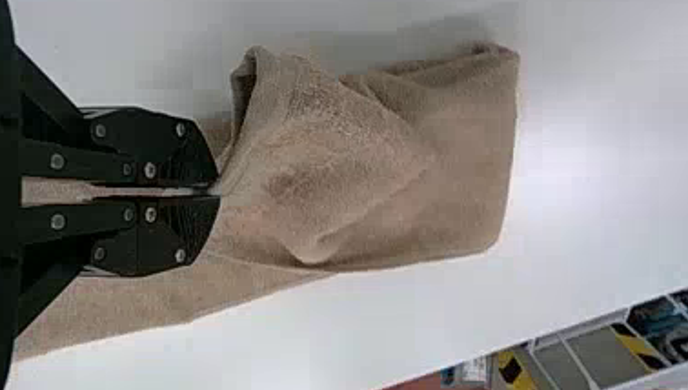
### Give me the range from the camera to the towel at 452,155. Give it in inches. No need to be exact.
11 inches.

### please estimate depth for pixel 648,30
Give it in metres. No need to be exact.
0.29 metres.

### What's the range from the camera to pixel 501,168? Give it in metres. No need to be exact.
0.29 metres.

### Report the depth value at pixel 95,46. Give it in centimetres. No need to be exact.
22 centimetres.

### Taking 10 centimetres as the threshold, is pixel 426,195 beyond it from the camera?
Yes.

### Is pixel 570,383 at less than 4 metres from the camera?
Yes.

